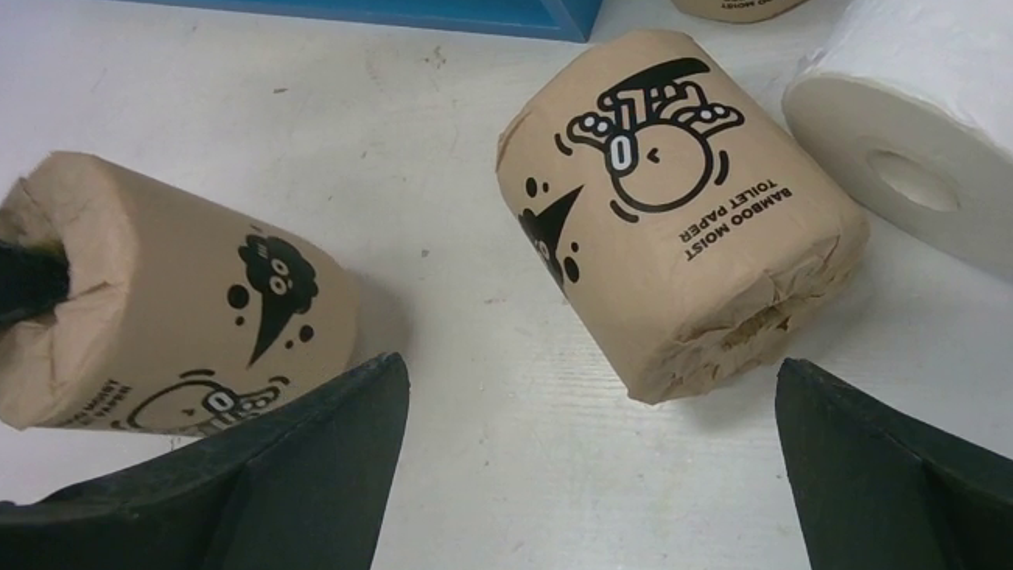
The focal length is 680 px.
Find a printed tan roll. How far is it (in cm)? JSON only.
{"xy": [693, 226], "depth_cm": 21.8}
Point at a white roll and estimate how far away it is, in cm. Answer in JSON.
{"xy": [985, 100], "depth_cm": 18.8}
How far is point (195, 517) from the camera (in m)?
0.071
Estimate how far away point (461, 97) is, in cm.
39.9
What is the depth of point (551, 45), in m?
0.385
